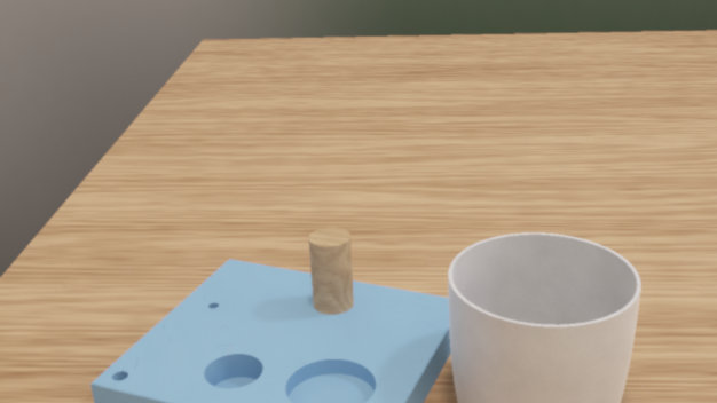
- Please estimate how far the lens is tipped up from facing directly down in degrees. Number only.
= 65
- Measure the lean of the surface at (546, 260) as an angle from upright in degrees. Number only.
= 1
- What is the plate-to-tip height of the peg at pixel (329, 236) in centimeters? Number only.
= 4
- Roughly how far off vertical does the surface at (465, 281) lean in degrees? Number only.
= 1
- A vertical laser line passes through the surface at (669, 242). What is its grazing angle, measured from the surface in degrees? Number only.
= 90
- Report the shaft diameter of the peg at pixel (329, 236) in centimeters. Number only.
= 2
